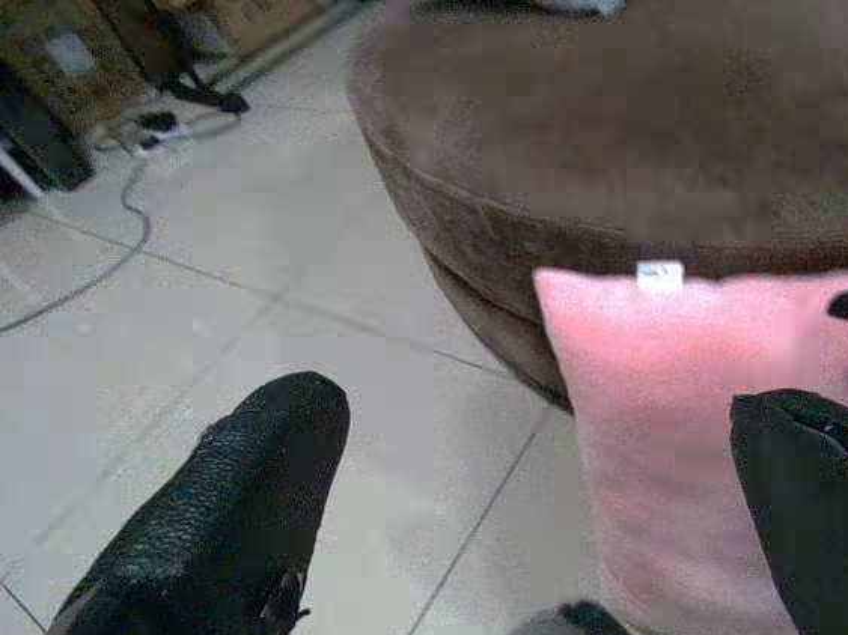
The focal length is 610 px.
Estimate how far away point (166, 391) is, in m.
0.998
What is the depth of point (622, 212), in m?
0.433
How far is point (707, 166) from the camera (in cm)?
40.5
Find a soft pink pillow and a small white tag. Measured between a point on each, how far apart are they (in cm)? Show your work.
Soft pink pillow: at (654, 361), depth ≈ 40.4 cm
Small white tag: at (654, 274), depth ≈ 40.5 cm
Gap in the image plane ≈ 5.8 cm
Depth gap = 40.5 - 40.4 = 0.1 cm
Total distance = sqrt(gap in the image plane^2 + depth gap^2) = sqrt(5.8^2 + 0.1^2) = 5.8 cm
